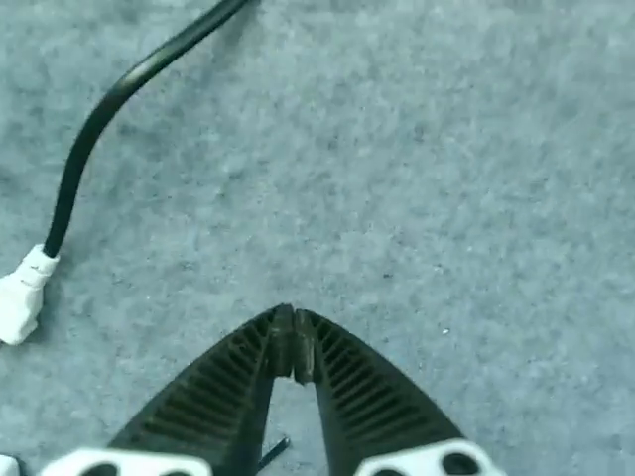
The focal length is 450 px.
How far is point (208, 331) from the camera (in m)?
0.18
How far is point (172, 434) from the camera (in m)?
0.08
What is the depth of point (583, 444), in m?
0.20
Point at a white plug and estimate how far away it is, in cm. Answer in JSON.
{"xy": [21, 287], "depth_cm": 16.1}
